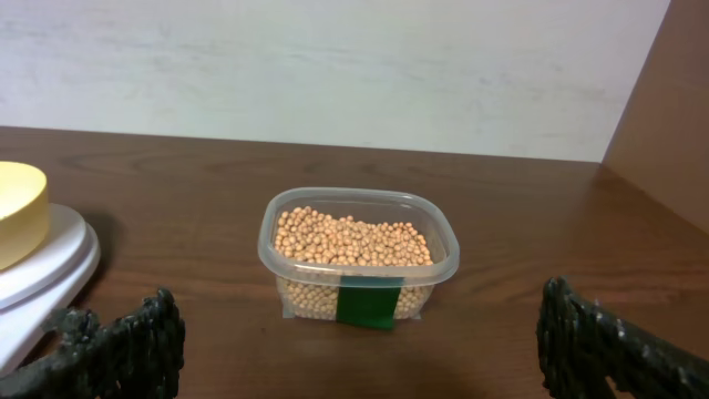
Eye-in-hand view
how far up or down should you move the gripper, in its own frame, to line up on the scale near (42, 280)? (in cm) It's 9.6 cm down.
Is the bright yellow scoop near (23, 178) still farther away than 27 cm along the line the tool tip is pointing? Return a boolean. False
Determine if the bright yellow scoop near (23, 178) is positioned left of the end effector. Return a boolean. True
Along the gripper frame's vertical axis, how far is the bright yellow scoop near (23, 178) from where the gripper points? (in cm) Shift 3.7 cm down.
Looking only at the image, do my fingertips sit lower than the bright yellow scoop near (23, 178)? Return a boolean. True.
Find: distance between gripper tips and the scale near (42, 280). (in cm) Something like 28.9 cm.
